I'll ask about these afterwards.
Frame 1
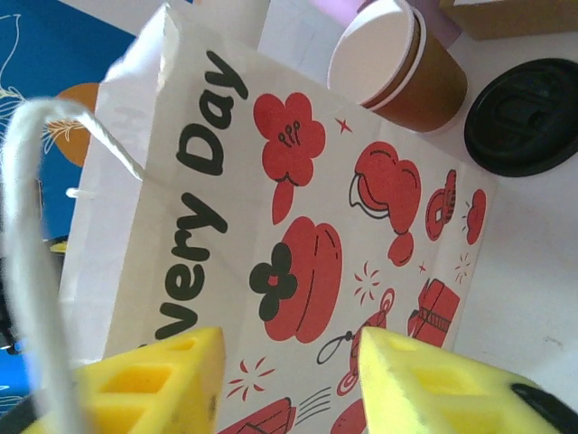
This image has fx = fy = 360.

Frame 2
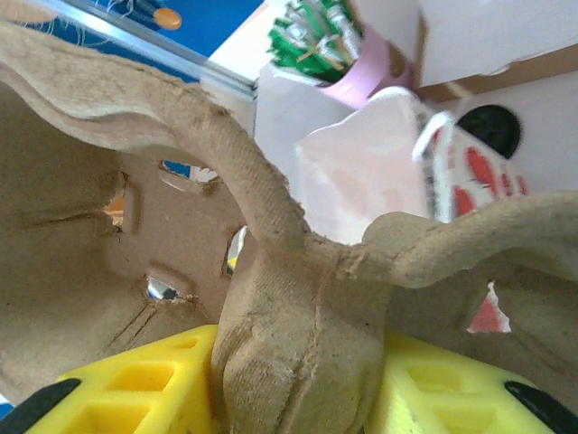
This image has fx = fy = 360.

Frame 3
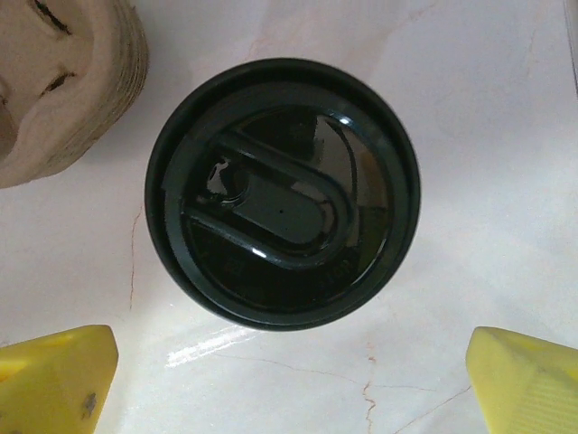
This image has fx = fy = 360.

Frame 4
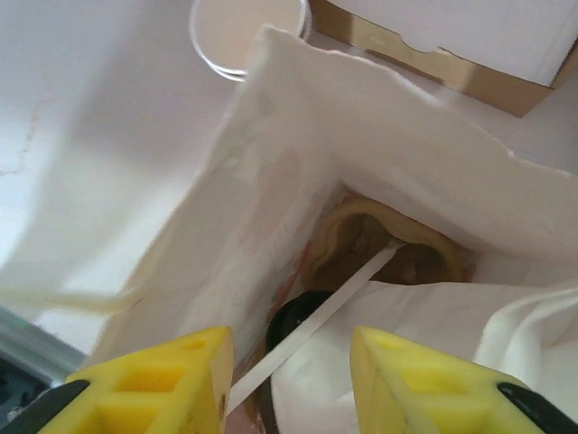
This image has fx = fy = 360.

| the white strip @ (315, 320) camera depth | 21.3cm. |
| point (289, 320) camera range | 22.3cm. |
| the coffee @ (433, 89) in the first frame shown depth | 27.6cm. |
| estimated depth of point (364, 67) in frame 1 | 28.0cm. |
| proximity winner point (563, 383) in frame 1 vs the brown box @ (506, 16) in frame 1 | Point (563, 383) in frame 1. |
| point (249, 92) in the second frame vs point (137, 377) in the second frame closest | Point (137, 377) in the second frame. |
